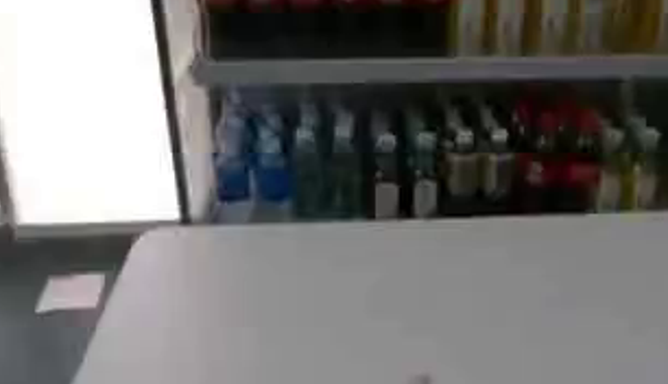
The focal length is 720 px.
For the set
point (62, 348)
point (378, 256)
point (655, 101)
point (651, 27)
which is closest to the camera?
point (378, 256)

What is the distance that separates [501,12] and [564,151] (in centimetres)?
29.0

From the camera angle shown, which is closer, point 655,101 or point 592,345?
point 592,345

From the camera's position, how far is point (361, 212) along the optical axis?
4.563 ft

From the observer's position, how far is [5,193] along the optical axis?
6.561ft

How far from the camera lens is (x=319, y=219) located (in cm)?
138.2

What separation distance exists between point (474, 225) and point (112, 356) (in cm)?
28.8

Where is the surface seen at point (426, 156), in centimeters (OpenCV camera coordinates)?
(17.4, -6.5, 134.8)

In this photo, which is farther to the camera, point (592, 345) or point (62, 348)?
point (62, 348)

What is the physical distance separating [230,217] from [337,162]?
0.228 m

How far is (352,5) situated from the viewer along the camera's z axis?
1.249 meters

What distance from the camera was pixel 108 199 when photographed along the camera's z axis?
205.7 centimetres

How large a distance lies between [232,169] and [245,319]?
0.908m

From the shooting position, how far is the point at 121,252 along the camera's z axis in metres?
2.101

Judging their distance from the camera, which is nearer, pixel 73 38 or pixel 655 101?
pixel 655 101

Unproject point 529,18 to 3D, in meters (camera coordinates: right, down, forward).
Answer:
(0.344, -0.302, 1.273)

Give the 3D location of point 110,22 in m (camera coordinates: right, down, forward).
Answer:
(-0.556, -0.418, 1.863)

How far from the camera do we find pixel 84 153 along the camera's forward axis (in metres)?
1.998

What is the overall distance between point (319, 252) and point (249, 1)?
2.634 ft

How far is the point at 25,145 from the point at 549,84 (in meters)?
1.370

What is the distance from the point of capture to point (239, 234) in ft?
1.856

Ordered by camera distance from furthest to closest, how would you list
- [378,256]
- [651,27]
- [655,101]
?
[655,101]
[651,27]
[378,256]

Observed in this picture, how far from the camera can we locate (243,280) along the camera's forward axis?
50.2cm
